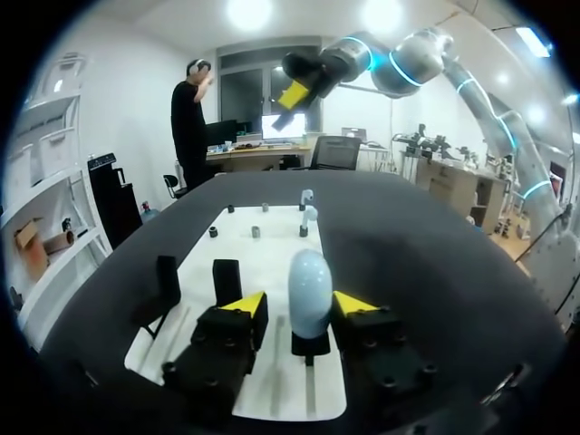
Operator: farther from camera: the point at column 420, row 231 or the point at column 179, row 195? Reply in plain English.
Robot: In this photo, of the point at column 420, row 231 and the point at column 179, row 195, the more distant one is the point at column 179, row 195.
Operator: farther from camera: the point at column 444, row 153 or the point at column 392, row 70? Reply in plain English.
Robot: In this photo, of the point at column 444, row 153 and the point at column 392, row 70, the more distant one is the point at column 444, row 153.
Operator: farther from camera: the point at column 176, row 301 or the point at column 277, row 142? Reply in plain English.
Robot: In this photo, of the point at column 176, row 301 and the point at column 277, row 142, the more distant one is the point at column 277, row 142.
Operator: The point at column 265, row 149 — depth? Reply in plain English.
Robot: The image puts the point at column 265, row 149 at a depth of 1.91m.
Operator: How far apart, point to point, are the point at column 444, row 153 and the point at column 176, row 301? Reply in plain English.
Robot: Going straight from the point at column 444, row 153 to the point at column 176, row 301 covers 2.22m.
